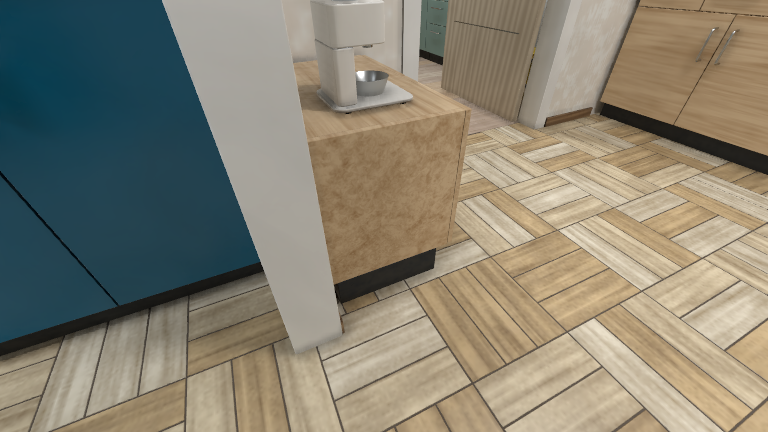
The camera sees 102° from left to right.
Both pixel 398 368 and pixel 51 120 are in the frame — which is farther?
pixel 398 368

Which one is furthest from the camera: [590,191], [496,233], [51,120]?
[590,191]

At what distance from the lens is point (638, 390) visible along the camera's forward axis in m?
0.774

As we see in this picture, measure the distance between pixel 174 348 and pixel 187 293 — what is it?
188 millimetres

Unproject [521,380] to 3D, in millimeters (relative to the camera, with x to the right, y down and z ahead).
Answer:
(348, 416, 798)

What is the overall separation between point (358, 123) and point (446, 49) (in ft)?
7.028

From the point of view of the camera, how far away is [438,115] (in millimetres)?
745

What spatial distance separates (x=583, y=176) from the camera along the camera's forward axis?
60.91 inches

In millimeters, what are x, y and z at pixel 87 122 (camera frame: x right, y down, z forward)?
(-588, -185, 626)

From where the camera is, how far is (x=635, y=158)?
1.677m

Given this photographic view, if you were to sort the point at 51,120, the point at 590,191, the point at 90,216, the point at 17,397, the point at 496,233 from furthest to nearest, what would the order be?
the point at 590,191 → the point at 496,233 → the point at 17,397 → the point at 90,216 → the point at 51,120

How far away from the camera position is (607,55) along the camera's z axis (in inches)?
75.32

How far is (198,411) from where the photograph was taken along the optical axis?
29.79 inches

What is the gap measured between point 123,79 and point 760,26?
2350 millimetres

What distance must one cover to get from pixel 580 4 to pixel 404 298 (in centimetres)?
173.9

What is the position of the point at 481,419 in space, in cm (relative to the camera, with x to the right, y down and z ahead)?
(22.6, 47.2, 73.2)

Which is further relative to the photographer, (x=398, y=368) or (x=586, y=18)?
(x=586, y=18)

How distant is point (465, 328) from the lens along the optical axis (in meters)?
0.915

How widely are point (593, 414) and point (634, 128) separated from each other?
6.330 ft

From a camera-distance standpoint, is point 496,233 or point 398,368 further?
point 496,233

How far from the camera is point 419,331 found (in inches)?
35.84

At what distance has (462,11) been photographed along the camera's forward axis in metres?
2.202

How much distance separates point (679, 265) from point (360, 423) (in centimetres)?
117.2
